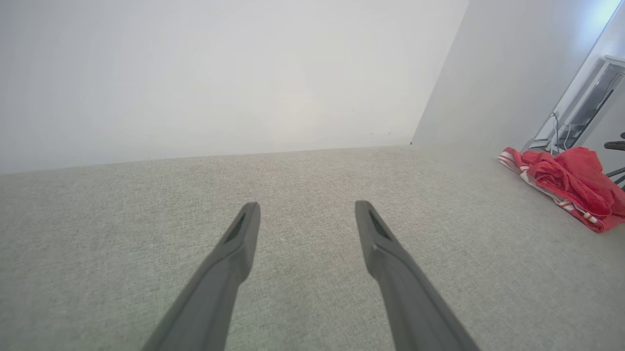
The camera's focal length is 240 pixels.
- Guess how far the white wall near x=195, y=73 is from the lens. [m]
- The white wall near x=195, y=73 is at a depth of 0.381 m.
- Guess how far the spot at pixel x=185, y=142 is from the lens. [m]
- The spot at pixel x=185, y=142 is at a depth of 0.433 m.
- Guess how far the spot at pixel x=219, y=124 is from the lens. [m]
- The spot at pixel x=219, y=124 is at a depth of 0.444 m.
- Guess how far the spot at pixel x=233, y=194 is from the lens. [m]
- The spot at pixel x=233, y=194 is at a depth of 0.240 m.
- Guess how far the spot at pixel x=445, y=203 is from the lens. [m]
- The spot at pixel x=445, y=203 is at a depth of 0.262 m.
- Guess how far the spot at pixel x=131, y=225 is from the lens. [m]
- The spot at pixel x=131, y=225 is at a depth of 0.197 m.
